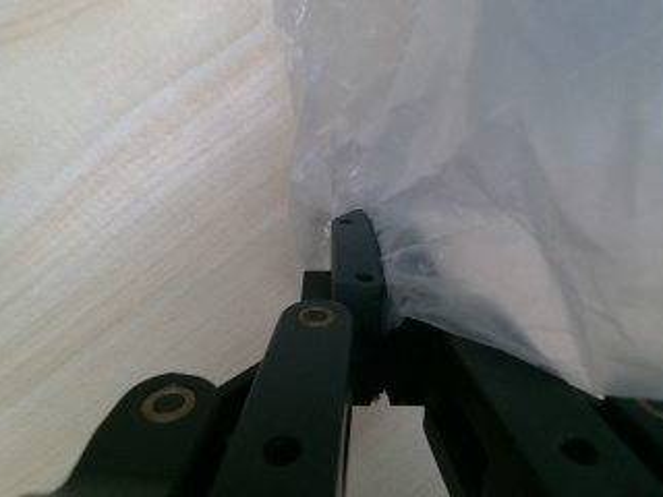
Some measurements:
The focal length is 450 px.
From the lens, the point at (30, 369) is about 113 mm away.
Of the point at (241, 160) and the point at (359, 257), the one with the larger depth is the point at (241, 160).
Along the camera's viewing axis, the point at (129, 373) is 114 mm out.
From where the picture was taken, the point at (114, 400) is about 114 mm away.
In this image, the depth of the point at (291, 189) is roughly 116 mm.
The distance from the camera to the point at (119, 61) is 117 mm.
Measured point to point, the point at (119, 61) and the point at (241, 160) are 41 mm apart.
